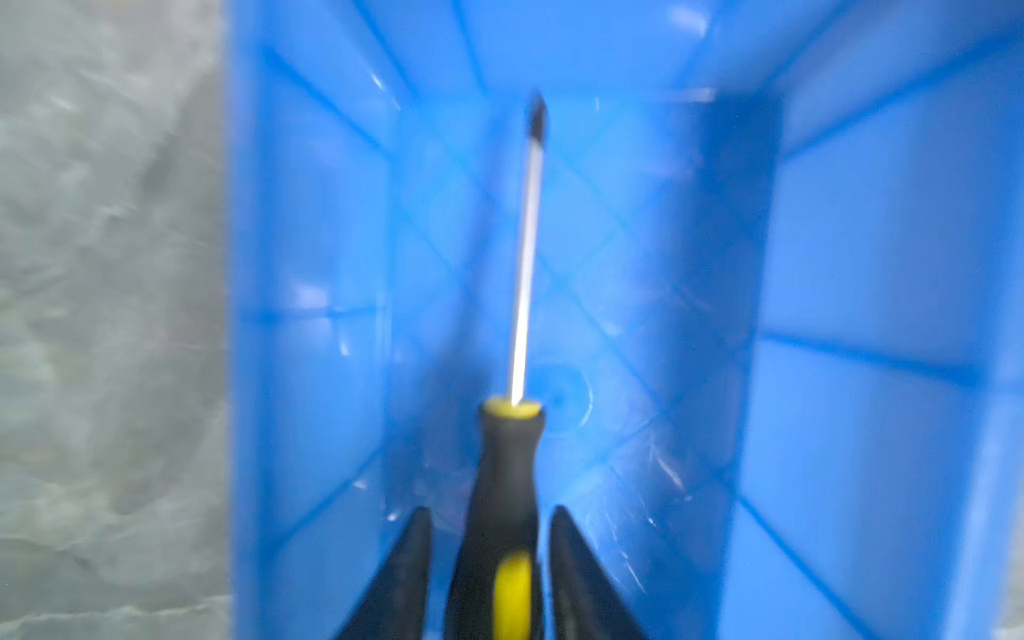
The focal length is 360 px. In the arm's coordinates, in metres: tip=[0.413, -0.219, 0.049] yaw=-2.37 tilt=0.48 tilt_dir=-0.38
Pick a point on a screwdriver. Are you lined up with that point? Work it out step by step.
Screwdriver: at (496, 607)
Where the gripper would land: (507, 479)
Error right in the image ≈ 0.007 m, after correcting for the viewing angle (in raw pixels, the point is left of the landing spot)
Error up in the image ≈ 0.004 m
Image right, in the arm's axes = (cos(yaw), sin(yaw)) = (cos(-2.37), sin(-2.37)) = (-0.717, -0.697)
Image up, in the arm's axes = (-sin(yaw), cos(yaw)) = (0.697, -0.717)
Move = error right × image right + error up × image up = 0.007 × (-0.717, -0.697) + 0.004 × (0.697, -0.717) = (-0.002, -0.008) m
Target = tip + move = (0.413, -0.219) + (-0.002, -0.008) = (0.411, -0.227) m
Length of the move = √((-0.002)² + (-0.008)²) = 0.008 m
Lined up (within 0.02 m)? 0.008 < 0.02, so yes
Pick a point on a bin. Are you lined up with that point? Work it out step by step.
Bin: at (702, 201)
Where the gripper would land: (507, 479)
Error right in the image ≈ 0.057 m
Error up in the image ≈ 0.083 m
Image right, in the arm's axes = (cos(yaw), sin(yaw)) = (cos(-2.37), sin(-2.37)) = (-0.717, -0.697)
Image up, in the arm's axes = (-sin(yaw), cos(yaw)) = (0.697, -0.717)
Move = error right × image right + error up × image up = 0.057 × (-0.717, -0.697) + 0.083 × (0.697, -0.717) = (0.017, -0.099) m
Target = tip + move = (0.413, -0.219) + (0.017, -0.099) = (0.430, -0.318) m
Length of the move = √(0.017² + (-0.099)²) = 0.100 m
Lined up (within 0.02 m)? 0.100 ≥ 0.02, so no
